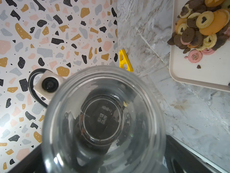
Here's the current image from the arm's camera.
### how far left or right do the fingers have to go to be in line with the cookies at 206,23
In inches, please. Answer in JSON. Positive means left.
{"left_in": -7.7}

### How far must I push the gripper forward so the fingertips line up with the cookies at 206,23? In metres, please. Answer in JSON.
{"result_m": 0.188}

